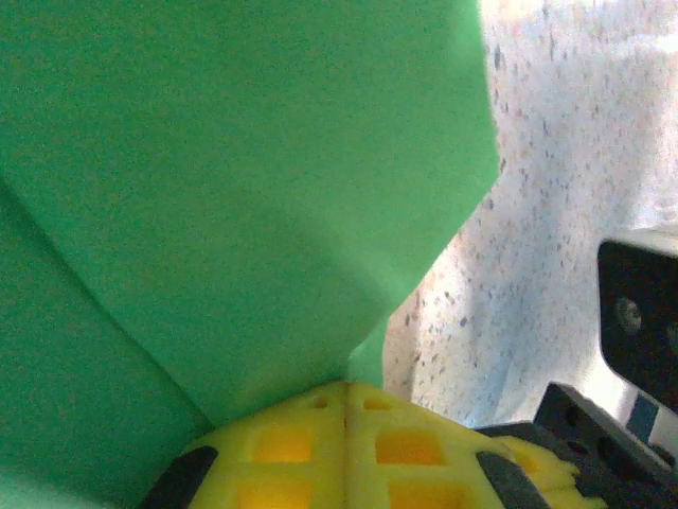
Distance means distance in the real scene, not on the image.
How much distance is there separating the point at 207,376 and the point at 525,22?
11.3 centimetres

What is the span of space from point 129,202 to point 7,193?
0.012 meters

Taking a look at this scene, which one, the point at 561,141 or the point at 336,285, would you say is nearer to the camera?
the point at 336,285

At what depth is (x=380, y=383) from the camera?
0.343ft

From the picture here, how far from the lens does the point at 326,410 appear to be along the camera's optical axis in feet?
0.250

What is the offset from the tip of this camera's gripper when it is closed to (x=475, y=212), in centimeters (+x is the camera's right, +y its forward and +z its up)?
(3.7, 2.1, 4.6)

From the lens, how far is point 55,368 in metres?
0.052

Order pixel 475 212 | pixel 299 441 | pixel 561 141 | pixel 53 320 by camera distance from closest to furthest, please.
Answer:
pixel 53 320
pixel 299 441
pixel 475 212
pixel 561 141

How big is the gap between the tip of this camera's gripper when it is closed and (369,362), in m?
0.011

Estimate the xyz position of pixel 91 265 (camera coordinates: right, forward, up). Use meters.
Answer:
(-0.031, 0.051, -0.001)

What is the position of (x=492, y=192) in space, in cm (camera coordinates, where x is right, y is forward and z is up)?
(4.4, 11.8, 1.8)

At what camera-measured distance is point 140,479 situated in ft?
0.212

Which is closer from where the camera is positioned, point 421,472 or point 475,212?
point 421,472

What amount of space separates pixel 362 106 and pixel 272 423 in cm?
5.8

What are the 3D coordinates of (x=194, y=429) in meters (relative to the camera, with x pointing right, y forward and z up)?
(-0.024, 0.068, -0.029)

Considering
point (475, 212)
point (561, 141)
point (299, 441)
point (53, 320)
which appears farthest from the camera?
point (561, 141)

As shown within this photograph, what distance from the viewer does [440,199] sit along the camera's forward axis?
99mm

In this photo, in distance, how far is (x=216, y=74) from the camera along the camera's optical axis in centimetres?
5.5

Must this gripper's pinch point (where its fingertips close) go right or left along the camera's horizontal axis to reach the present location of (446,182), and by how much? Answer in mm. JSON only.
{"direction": "right", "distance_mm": 25}

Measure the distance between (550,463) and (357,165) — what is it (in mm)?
92

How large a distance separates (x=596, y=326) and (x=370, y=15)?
260 millimetres

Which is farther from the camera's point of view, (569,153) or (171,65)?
(569,153)

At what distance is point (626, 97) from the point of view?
177mm

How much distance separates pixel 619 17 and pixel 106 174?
17.9 cm

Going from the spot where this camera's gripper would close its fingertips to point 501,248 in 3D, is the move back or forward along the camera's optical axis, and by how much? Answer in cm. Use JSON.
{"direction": "forward", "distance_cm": 3.9}

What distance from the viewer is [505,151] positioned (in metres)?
0.117

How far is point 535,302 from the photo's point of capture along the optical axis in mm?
168
